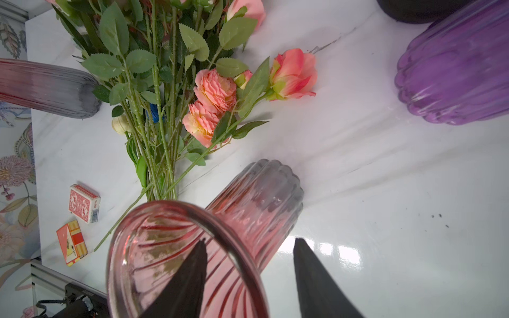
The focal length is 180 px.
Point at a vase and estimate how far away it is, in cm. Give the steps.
Position in the image: (451, 81)
Edge pixels: (452, 14), (452, 124)
Apparent span = 124 - 14 = 110 px
Real span: about 10.3 cm
Distance from the camera = focal length * real span / apparent span = 180 * 10.3 / 110 = 16.9 cm
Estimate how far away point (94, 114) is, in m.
0.436
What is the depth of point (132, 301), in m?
0.106
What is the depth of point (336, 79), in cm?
24.8
